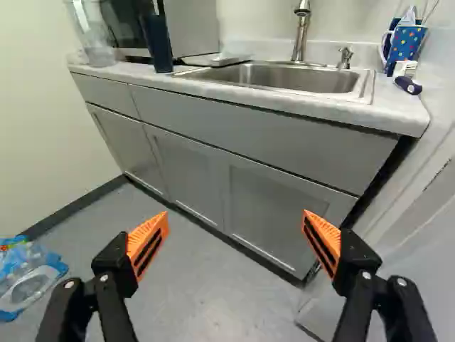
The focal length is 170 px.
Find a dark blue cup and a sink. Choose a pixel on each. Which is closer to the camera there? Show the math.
Dark blue cup: pixel (157, 43), depth: about 56.7 cm
Sink: pixel (298, 78), depth: about 73.4 cm
Comparison: 56.7 < 73.4
Closer: dark blue cup
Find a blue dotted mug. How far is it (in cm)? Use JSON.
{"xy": [407, 44], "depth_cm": 50.5}
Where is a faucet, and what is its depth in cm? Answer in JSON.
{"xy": [302, 30], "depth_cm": 66.2}
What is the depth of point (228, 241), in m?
0.972
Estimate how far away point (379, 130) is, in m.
0.320
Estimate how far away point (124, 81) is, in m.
0.674
